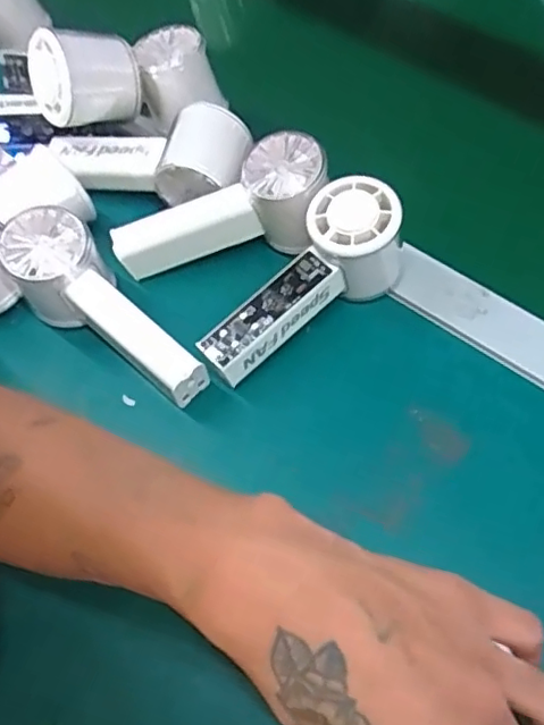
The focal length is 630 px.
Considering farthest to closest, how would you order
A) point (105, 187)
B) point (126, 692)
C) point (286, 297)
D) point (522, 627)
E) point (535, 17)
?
point (535, 17) → point (105, 187) → point (286, 297) → point (126, 692) → point (522, 627)

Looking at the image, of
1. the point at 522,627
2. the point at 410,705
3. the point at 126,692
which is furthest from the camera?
the point at 126,692

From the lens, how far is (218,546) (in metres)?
0.218

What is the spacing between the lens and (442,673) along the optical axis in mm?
202

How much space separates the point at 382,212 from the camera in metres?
0.385

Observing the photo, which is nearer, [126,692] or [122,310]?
[126,692]

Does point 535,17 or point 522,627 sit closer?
point 522,627

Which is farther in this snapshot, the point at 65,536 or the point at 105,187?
the point at 105,187

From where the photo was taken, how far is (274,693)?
0.202 meters

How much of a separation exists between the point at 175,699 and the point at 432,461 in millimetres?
196

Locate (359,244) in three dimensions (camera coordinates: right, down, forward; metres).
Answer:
(0.053, -0.068, 0.378)

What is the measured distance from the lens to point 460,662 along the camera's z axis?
20.8cm

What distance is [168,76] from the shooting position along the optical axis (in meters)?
0.494

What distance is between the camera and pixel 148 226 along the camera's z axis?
1.481ft

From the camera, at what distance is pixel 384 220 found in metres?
0.382

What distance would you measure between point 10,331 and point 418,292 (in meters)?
0.274

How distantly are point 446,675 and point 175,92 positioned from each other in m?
0.439

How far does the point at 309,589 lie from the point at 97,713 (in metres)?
0.184

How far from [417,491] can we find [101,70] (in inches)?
14.27

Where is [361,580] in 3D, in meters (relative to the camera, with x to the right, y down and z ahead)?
(0.032, 0.077, 0.214)

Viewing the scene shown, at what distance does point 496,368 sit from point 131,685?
0.919ft

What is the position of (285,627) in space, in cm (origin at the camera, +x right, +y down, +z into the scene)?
(0.5, 8.8, 20.0)

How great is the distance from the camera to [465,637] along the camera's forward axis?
0.712 feet
